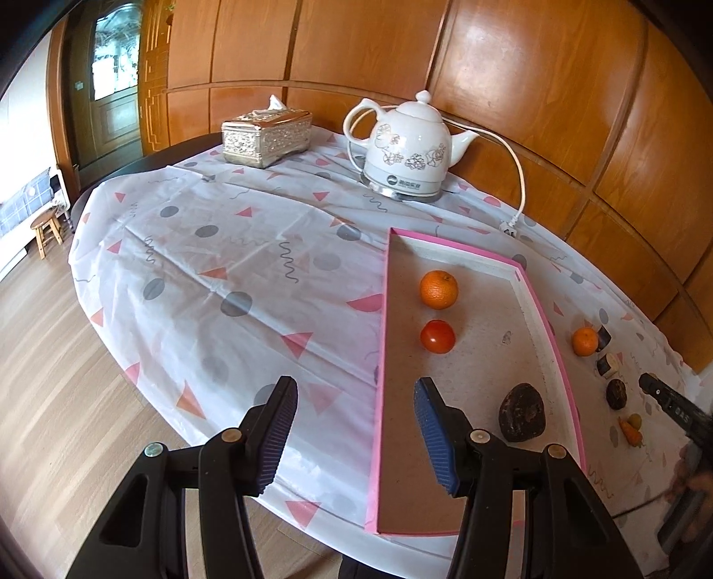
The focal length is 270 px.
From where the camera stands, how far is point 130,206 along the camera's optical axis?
0.312 m

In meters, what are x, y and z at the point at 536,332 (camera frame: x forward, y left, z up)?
(0.255, -0.202, -0.025)

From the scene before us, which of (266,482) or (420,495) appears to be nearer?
(266,482)

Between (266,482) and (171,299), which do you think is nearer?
(266,482)

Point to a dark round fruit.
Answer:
(616, 393)

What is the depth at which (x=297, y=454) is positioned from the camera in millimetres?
162

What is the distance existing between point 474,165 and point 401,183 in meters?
0.194

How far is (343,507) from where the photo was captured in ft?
0.498

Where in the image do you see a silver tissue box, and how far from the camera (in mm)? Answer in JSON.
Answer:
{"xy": [266, 132], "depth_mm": 396}

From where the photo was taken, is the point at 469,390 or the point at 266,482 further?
the point at 469,390

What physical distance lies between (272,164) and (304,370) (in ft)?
1.406

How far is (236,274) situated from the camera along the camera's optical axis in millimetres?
251

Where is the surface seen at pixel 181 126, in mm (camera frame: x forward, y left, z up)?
(769, 716, 759)

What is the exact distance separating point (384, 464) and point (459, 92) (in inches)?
23.27

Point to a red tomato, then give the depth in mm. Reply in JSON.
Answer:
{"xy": [438, 336], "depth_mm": 213}

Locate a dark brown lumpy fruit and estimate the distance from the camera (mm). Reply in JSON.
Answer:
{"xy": [522, 412], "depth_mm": 171}

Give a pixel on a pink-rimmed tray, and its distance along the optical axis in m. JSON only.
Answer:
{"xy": [490, 327], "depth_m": 0.260}

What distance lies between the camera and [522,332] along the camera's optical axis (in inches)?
10.42

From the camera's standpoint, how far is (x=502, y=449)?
6.7 cm

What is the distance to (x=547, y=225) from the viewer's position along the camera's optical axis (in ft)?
1.459

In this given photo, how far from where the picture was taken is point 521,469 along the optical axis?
6.0 cm

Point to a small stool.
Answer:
(44, 218)

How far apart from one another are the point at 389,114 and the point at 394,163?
0.091m
